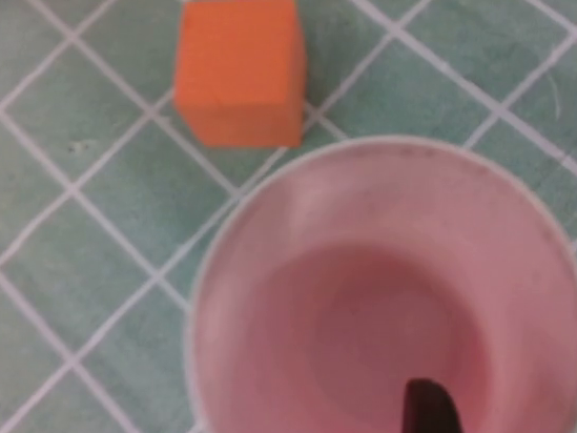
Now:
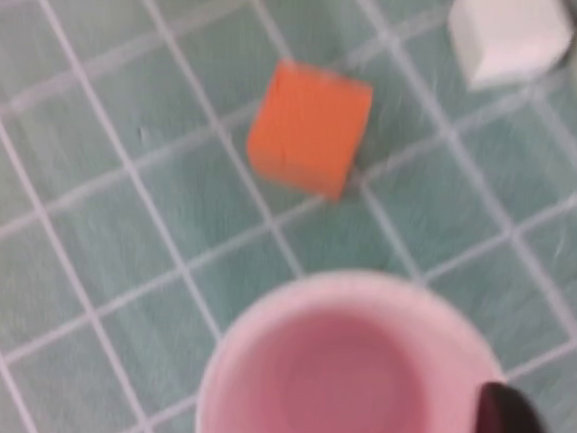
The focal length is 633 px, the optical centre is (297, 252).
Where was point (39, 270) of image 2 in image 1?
[9, 331]
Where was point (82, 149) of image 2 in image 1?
[20, 193]
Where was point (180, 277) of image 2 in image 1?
[156, 286]
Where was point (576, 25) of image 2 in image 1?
out of view
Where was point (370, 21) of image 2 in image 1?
out of view
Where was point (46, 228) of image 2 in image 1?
[5, 285]
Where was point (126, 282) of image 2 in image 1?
[104, 312]
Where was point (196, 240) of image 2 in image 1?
[164, 243]
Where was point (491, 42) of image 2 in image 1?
out of view
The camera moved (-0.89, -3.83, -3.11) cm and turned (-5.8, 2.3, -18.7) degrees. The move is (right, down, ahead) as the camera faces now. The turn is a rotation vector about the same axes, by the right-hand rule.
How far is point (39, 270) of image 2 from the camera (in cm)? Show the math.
In image 1: (9, 331)
Lens distortion: small
Without the rotation = (9, 331) rotated by (5.8, -2.3, 18.7) degrees = (-22, 166)
Parallax in y = 166 - 270 = -104 px
Pixels from centre = 166 - 252 = -86 px
Depth = (focal length · move down - pixels from centre · move ahead) / parallax = (633 · (-3.83) - (-86) · (-3.11)) / (-104) = (-2424.39 - 267.46) / (-104) = -2691.85 / (-104) = 25.9 cm
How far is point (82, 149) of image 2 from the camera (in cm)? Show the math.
In image 1: (20, 193)
Lens distortion: small
Without the rotation = (20, 193) rotated by (5.8, -2.3, 18.7) degrees = (29, 33)
Parallax in y = 33 - 149 = -116 px
Pixels from centre = 33 - 252 = -219 px
Depth = (focal length · move down - pixels from centre · move ahead) / parallax = (633 · (-3.83) - (-219) · (-3.11)) / (-116) = (-2424.39 - 681.09) / (-116) = -3105.48 / (-116) = 26.8 cm
